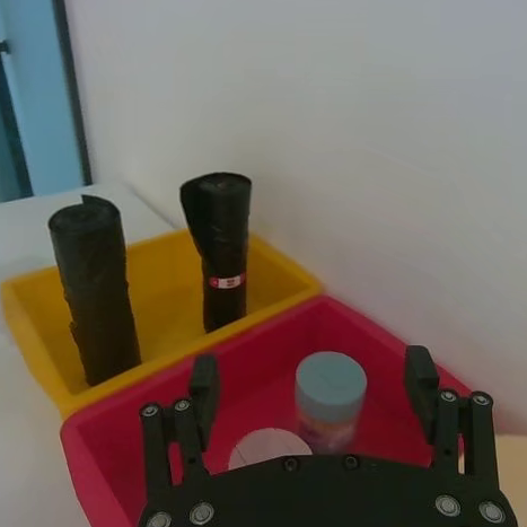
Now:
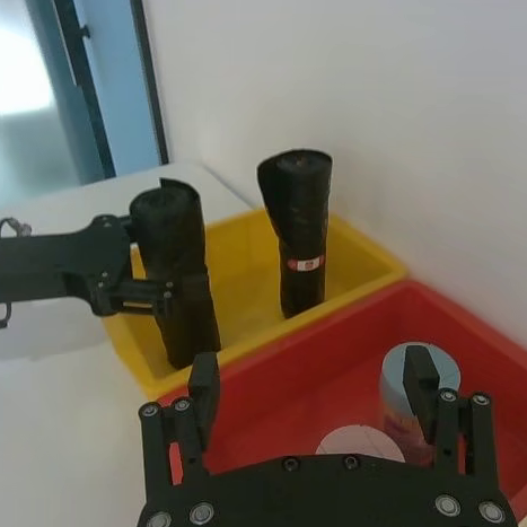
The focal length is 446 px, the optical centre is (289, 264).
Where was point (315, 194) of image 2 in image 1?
[234, 214]
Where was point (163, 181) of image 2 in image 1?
[84, 197]
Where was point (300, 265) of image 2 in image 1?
[222, 283]
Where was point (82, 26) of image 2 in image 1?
[1, 41]
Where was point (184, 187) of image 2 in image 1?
[105, 204]
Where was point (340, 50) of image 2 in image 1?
[259, 83]
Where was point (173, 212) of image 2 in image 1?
[93, 228]
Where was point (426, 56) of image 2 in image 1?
[333, 94]
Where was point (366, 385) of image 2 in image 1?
[283, 396]
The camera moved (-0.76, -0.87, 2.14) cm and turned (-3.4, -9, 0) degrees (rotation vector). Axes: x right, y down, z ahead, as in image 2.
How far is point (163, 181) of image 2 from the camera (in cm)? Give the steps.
Same point in image 1: (84, 197)
Lens distortion: small
Without the rotation = (84, 197) rotated by (3.4, 9, 0) degrees = (162, 174)
Shift in y = 174 - 181 = -7 px, too small to triangulate
Estimated depth ≈ 32.3 cm
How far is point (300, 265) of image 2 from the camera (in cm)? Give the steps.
Same point in image 1: (222, 283)
Lens distortion: small
Without the rotation = (222, 283) rotated by (3.4, 9, 0) degrees = (293, 256)
Shift in y = 256 - 265 = -9 px, too small to triangulate
Estimated depth ≈ 38.1 cm
